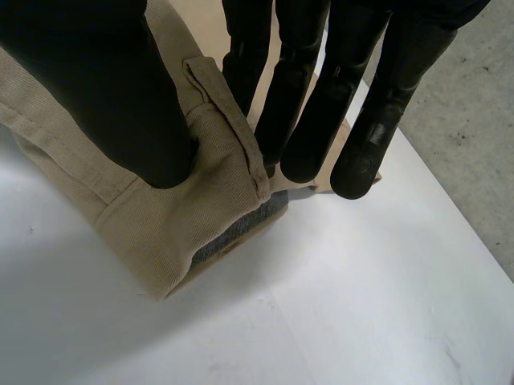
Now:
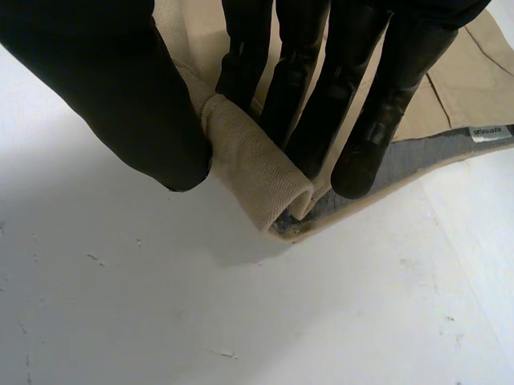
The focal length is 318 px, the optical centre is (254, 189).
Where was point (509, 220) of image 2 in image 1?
[365, 295]
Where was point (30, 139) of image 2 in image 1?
out of view
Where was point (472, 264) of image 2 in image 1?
[320, 356]
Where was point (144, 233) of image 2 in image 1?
out of view
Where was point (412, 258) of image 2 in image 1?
[231, 361]
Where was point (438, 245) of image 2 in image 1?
[272, 337]
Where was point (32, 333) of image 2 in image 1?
out of view
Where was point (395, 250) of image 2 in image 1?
[204, 352]
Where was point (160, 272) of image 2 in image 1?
out of view
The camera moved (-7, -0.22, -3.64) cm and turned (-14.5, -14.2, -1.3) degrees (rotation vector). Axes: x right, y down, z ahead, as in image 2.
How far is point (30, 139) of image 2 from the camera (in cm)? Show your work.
Match in image 1: out of view, so can't triangulate
Depth ≈ 12.4 cm
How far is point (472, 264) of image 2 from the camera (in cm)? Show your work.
Match in image 1: (320, 356)
Lens distortion: small
Corrected for the turn = (320, 356) rotated by (14.5, 14.2, 1.3) degrees = (395, 275)
Parallax in x = 395 − 472 = -77 px
Pixels from centre = 395 − 254 = 141 px
Depth = (focal length × move right − pixels from centre × move ahead) ÷ parallax = (318 × (-7) − 141 × (-3.64)) ÷ (-77) = (-2226 − (-513.24)) ÷ (-77) = -1712.76 ÷ (-77) = 22.2 cm
